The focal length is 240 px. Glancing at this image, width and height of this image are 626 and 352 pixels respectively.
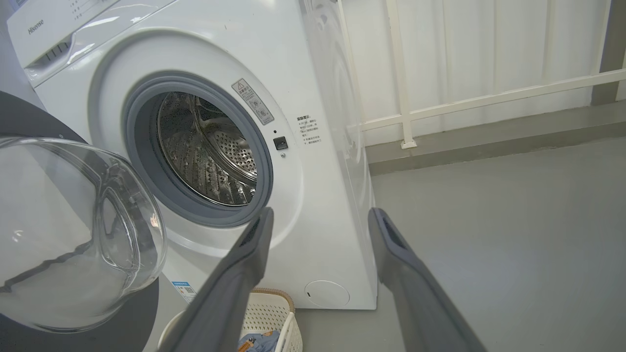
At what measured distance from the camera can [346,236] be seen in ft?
1.449

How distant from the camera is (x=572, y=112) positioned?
96.7 centimetres

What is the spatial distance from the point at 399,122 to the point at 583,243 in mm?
759

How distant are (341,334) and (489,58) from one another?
1112 millimetres

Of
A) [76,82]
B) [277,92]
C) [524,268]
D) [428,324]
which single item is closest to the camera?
[428,324]

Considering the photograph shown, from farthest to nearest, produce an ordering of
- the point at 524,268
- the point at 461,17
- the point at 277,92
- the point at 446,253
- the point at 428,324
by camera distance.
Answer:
the point at 461,17, the point at 446,253, the point at 524,268, the point at 277,92, the point at 428,324

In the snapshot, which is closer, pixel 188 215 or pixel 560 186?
pixel 188 215

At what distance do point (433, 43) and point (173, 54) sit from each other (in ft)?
3.203

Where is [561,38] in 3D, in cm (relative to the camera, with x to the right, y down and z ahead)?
(92.6, -51.3, 83.9)

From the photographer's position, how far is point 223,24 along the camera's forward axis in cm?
32.8

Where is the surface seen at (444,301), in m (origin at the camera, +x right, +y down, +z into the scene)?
(0.034, 0.032, 0.062)

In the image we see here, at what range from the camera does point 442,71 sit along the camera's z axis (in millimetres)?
992

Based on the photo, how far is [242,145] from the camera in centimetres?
70.2

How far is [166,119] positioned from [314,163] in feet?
1.216

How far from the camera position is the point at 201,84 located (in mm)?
386

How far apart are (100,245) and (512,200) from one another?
3.254ft

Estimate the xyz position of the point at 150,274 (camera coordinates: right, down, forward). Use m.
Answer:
(-0.250, 0.152, 0.369)

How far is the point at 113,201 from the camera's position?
0.346m

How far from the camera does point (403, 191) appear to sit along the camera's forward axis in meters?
0.941

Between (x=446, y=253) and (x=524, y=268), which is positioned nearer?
(x=524, y=268)

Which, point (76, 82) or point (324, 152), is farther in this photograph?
point (76, 82)

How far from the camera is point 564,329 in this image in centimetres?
40.5

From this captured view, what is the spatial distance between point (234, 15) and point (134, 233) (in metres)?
0.350
